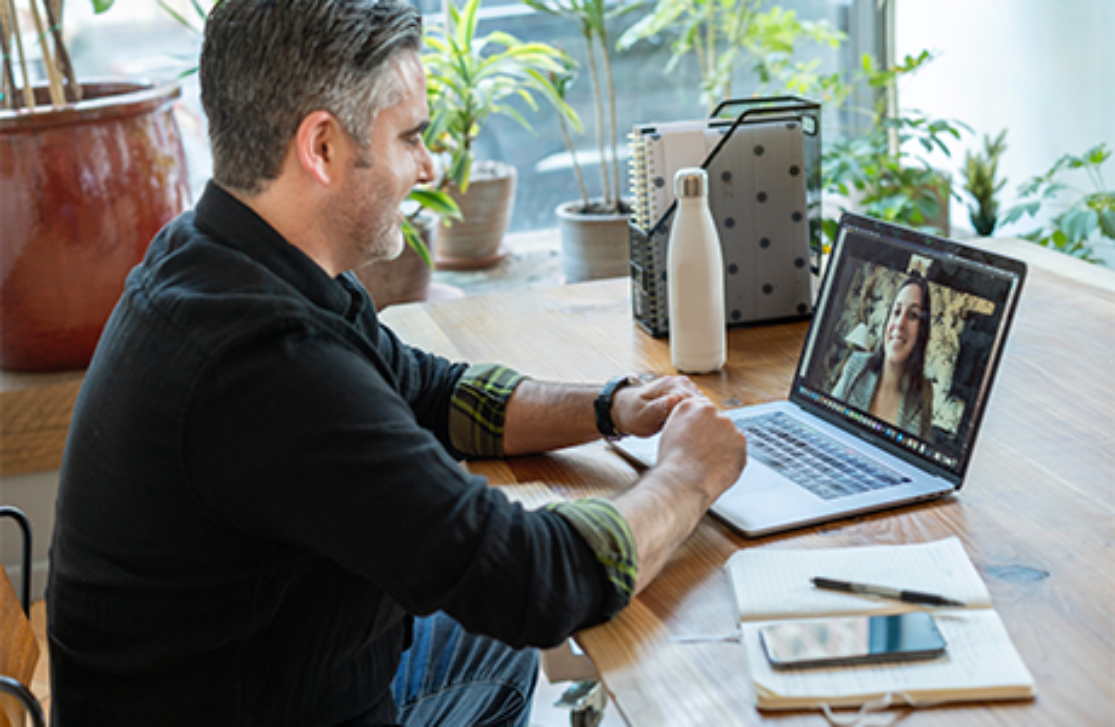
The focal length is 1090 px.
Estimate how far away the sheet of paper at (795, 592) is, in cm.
95.4
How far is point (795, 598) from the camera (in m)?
0.893
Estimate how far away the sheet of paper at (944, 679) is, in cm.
81.4
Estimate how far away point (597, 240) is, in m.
3.412
